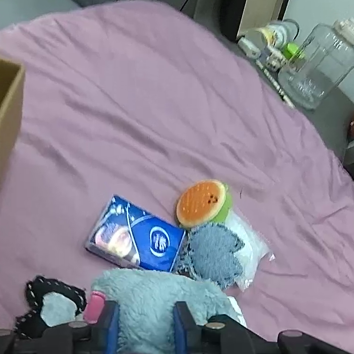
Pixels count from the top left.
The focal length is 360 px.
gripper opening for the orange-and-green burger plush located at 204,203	6 cm
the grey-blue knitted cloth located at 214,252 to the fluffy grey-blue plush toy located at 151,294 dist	15 cm
